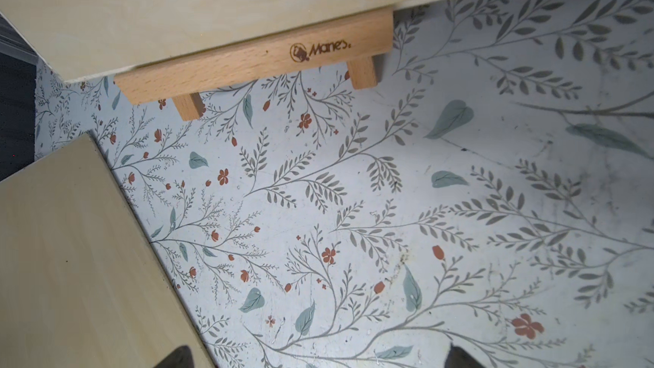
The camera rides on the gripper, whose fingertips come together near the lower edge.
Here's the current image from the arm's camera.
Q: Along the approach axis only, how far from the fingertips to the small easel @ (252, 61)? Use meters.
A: 0.127
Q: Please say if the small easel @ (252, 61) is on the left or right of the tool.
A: left
